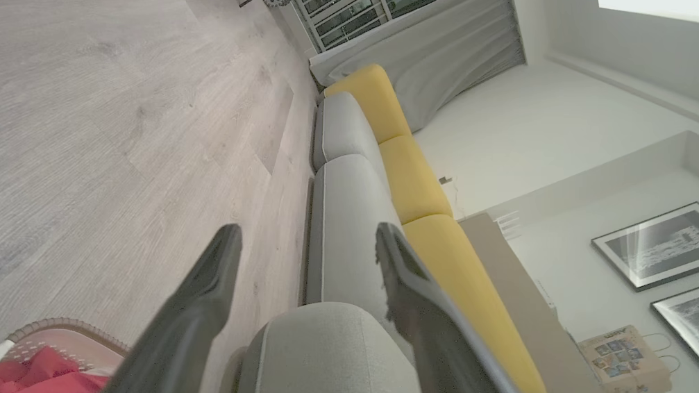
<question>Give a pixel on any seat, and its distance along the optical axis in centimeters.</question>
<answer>(x=325, y=371), 61 cm</answer>
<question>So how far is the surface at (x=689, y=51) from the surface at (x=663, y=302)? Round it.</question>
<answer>I get 171 cm.</answer>
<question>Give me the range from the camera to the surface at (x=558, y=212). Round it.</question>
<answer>Looks like 254 cm.</answer>
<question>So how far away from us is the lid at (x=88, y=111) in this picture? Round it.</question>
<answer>No lid in view, so I can't say.</answer>
